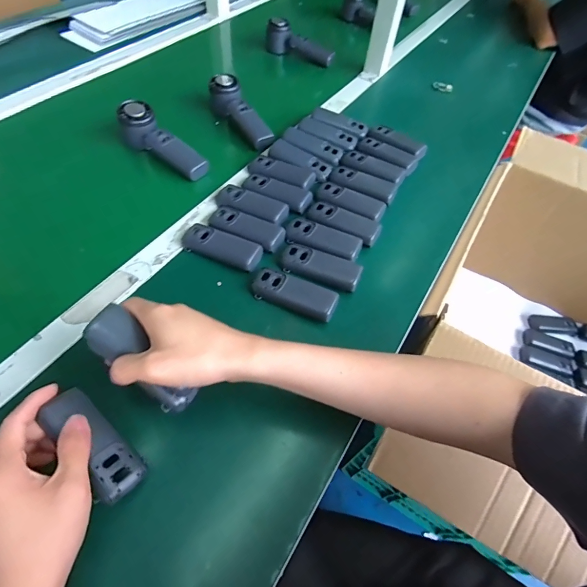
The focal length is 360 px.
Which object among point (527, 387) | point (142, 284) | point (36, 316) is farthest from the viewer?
point (36, 316)

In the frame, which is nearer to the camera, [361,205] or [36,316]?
[361,205]

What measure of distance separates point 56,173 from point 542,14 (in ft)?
4.379

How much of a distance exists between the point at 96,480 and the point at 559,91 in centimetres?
142.7

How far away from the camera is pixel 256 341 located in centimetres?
31.2

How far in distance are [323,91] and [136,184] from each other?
60.6cm

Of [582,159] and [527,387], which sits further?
[582,159]

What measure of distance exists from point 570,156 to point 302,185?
1.769ft

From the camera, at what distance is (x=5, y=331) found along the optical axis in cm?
100.7

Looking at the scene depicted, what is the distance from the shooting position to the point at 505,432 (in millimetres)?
287

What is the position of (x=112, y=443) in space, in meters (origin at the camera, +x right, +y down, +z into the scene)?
(-0.161, 0.134, 0.323)

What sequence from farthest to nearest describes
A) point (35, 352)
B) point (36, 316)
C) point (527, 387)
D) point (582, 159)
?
1. point (36, 316)
2. point (582, 159)
3. point (35, 352)
4. point (527, 387)

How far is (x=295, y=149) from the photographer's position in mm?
583

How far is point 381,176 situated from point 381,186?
1.04 inches

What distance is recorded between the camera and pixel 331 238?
491 mm

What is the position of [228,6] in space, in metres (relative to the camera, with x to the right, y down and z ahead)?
(-0.158, -0.701, 0.886)

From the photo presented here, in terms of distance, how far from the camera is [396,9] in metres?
0.689

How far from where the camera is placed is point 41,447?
32.1 cm

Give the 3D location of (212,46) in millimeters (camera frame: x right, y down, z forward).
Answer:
(-206, -626, 919)

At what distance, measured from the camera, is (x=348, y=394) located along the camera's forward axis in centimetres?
31.2

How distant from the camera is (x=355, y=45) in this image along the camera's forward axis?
98.7 cm

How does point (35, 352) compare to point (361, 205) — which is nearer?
point (35, 352)

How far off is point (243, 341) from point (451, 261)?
33.1cm
